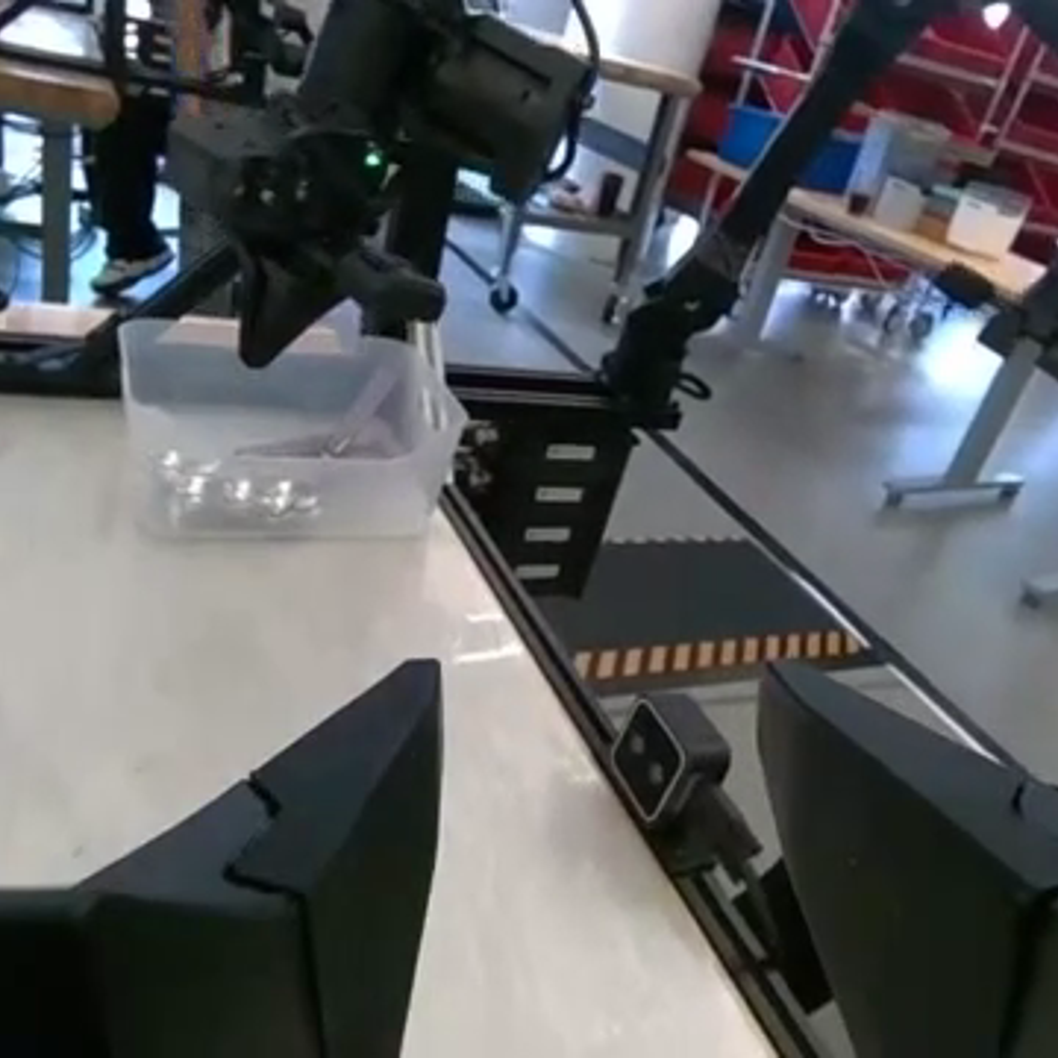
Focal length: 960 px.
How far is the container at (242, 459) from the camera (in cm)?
56.1
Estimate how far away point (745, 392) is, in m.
3.519
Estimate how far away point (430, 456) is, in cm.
60.3
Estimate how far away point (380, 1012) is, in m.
0.078
